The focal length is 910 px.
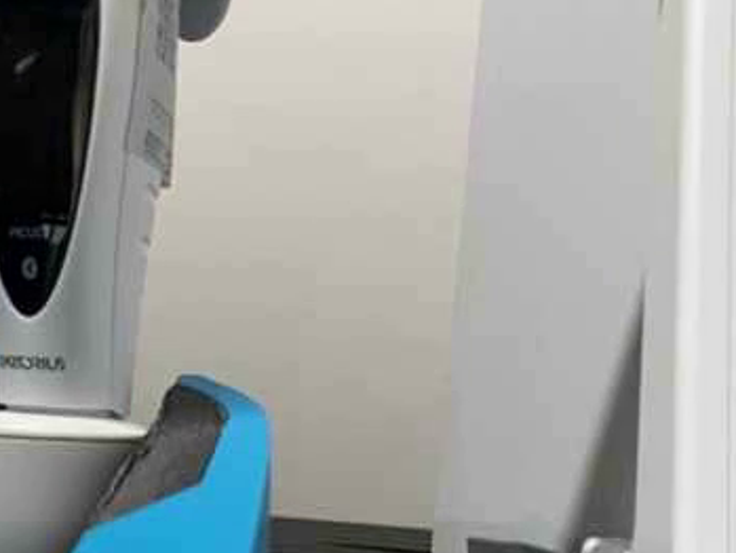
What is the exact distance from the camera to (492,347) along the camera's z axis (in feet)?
1.797

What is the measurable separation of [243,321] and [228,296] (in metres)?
0.027

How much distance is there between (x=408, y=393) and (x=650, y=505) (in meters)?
0.597

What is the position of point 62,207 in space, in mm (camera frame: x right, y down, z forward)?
(-39, -9, 117)

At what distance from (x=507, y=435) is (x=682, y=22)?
302 millimetres

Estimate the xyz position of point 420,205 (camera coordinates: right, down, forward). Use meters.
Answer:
(0.047, -0.063, 0.819)

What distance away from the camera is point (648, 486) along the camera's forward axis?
0.222 meters

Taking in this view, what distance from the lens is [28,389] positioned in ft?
0.388

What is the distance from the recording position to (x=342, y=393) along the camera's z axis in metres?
0.820

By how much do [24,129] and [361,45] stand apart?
73.8 cm

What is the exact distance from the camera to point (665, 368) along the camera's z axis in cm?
21.9

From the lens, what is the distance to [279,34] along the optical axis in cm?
84.1

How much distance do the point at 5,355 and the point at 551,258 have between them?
362 mm

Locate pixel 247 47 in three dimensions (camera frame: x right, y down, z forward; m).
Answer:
(-0.109, -0.207, 0.844)

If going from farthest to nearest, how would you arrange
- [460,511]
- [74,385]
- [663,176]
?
[460,511] → [663,176] → [74,385]

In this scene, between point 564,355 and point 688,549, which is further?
point 564,355

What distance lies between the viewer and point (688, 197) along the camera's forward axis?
0.218 m

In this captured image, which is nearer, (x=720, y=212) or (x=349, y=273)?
(x=720, y=212)

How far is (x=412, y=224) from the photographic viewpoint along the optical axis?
0.819 metres

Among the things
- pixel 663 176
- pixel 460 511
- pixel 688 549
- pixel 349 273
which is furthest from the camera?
pixel 349 273

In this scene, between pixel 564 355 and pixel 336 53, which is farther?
pixel 336 53

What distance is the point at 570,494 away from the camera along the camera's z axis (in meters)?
0.390

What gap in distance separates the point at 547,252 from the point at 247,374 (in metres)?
0.437
